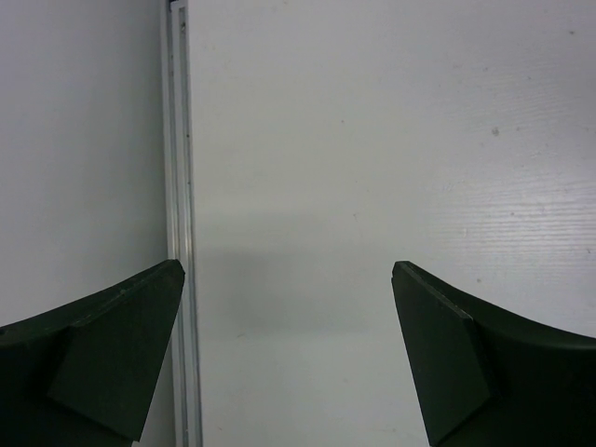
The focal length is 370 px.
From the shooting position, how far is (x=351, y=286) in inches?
13.68

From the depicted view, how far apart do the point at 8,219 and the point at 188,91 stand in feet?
0.72

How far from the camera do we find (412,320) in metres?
0.12

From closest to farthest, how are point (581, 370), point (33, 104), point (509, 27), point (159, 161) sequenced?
1. point (581, 370)
2. point (509, 27)
3. point (33, 104)
4. point (159, 161)

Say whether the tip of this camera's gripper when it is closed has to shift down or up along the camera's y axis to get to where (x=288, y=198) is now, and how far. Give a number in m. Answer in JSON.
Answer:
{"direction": "up", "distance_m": 0.046}

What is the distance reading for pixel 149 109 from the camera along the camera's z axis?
48.2 centimetres

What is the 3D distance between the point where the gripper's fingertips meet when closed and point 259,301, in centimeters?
23.6

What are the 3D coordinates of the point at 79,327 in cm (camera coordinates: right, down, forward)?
(-5.0, 2.2, 8.2)

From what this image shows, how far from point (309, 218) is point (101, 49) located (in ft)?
1.11

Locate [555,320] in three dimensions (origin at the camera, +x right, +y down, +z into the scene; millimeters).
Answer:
(210, 76, 297)

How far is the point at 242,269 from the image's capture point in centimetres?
38.2

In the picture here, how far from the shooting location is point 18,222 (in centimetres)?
33.9

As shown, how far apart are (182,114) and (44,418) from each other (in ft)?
1.32

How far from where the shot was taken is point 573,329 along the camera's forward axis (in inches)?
11.53

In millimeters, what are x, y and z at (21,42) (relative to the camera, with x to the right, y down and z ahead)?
(-273, -182, 353)

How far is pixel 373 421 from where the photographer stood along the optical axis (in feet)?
1.11

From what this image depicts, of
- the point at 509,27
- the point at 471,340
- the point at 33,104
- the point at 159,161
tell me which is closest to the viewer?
the point at 471,340

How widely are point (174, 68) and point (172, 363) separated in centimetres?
35.8

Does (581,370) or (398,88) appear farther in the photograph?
(398,88)

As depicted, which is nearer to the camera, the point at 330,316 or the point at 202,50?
the point at 330,316

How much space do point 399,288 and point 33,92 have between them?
1.341 feet

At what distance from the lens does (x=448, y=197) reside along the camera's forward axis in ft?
1.06

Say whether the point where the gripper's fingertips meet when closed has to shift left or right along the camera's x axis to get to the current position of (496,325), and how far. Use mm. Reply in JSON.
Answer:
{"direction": "right", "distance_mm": 49}

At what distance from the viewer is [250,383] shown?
377mm

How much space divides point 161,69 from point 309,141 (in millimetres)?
254

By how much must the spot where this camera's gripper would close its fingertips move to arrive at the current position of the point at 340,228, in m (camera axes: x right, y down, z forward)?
(0.044, -0.016, 0.203)

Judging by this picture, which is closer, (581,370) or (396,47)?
(581,370)
